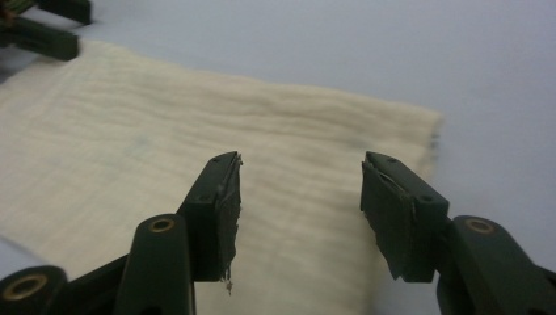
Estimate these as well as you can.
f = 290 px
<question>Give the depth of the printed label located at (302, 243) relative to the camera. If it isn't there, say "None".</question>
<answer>None</answer>
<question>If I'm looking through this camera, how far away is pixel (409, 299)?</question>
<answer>That's 11.1 centimeters.</answer>
